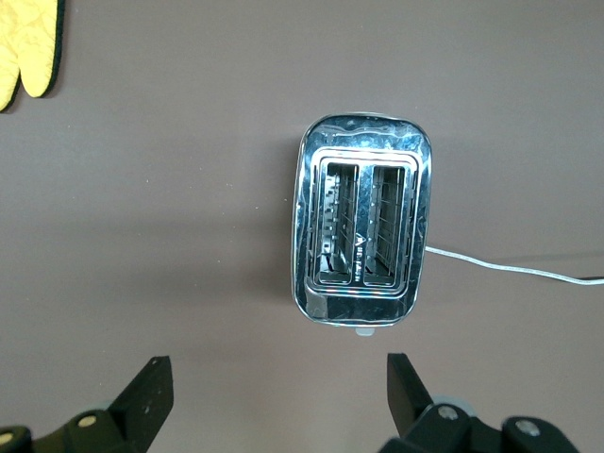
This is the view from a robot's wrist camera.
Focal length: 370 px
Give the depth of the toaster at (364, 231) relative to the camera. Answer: 16.5 in.
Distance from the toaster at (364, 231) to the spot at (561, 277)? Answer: 16.4 in.
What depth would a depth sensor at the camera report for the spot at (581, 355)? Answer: 24.6 in.
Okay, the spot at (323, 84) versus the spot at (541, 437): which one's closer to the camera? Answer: The spot at (541, 437).
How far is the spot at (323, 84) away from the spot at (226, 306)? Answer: 15.4 in.
